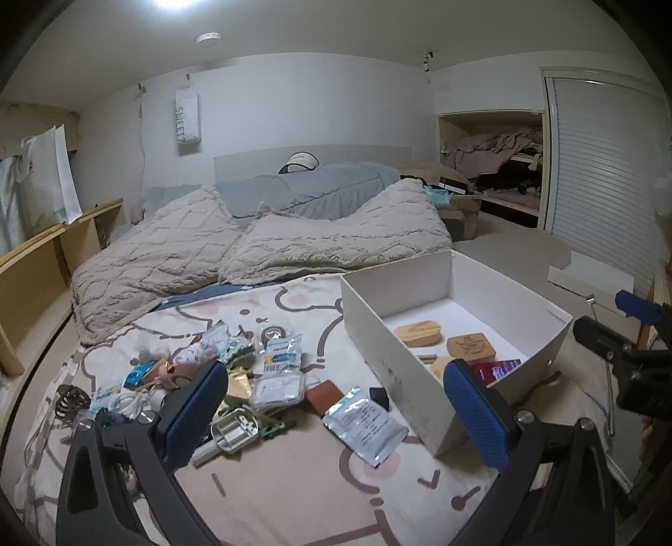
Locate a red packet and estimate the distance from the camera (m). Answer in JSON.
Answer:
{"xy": [497, 370], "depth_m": 0.319}

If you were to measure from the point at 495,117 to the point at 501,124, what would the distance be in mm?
115

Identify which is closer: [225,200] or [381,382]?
[381,382]

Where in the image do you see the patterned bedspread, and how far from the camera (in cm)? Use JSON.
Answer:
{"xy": [294, 496], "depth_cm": 21.7}

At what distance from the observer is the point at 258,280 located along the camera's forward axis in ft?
2.187

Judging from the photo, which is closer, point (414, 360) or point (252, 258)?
point (414, 360)

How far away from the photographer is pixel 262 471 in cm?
24.7

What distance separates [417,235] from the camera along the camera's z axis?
64.7cm

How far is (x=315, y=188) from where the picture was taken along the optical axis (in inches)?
39.61

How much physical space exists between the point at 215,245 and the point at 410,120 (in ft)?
4.467

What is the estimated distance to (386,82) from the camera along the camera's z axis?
1152 millimetres

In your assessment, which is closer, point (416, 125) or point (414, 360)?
point (414, 360)

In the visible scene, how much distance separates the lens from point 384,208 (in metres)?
0.794

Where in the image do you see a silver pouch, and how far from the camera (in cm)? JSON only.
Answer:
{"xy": [365, 425], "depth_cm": 28.6}

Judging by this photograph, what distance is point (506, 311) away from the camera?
393 millimetres

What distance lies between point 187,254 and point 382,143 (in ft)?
4.021

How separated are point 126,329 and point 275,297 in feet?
1.338

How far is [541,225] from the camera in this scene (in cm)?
91.6

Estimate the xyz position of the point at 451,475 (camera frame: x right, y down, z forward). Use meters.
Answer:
(0.136, 0.216, 0.218)

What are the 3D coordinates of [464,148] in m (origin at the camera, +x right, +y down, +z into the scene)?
(0.784, -0.836, 1.241)
